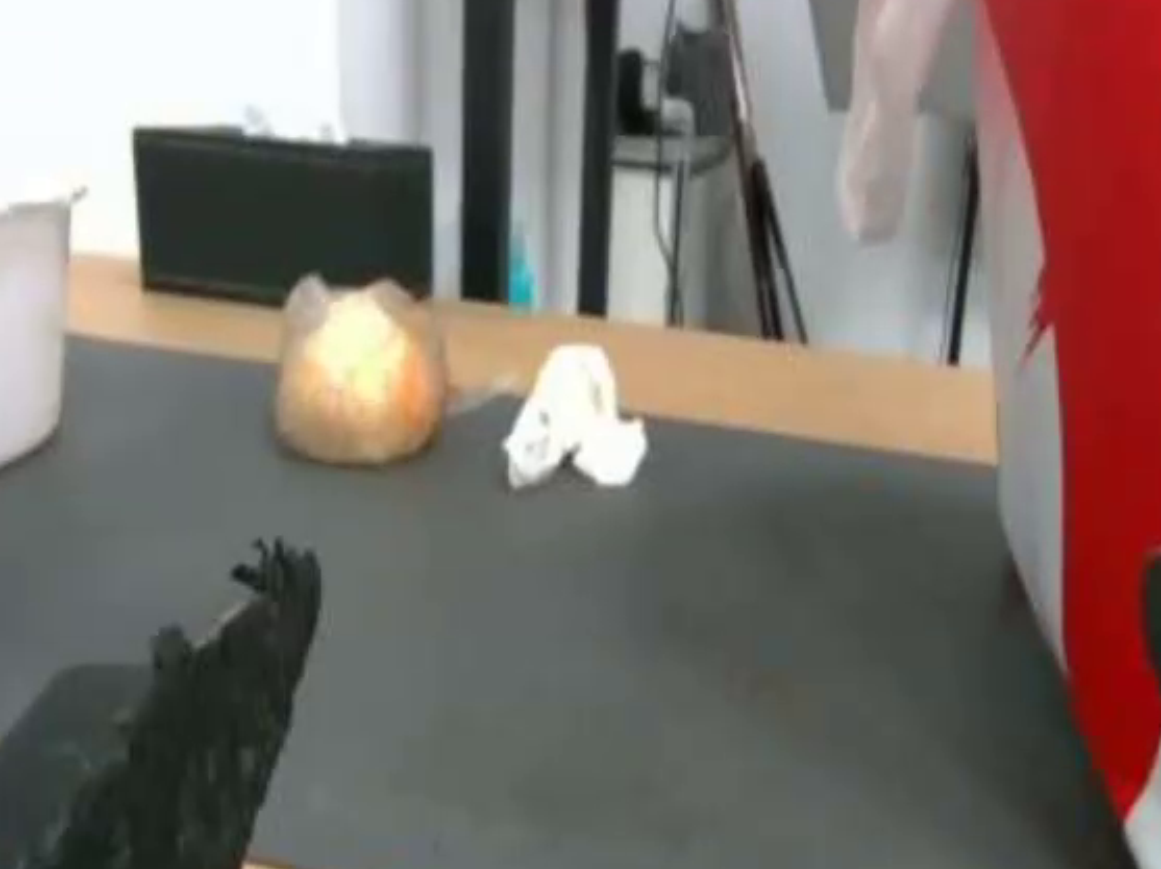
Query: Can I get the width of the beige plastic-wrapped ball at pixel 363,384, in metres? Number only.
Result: 0.080
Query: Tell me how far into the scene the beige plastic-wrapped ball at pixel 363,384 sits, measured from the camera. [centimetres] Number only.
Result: 49.1
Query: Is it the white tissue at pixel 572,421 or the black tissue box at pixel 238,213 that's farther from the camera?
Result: black tissue box
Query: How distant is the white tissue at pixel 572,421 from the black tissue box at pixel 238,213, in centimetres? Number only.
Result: 44.8
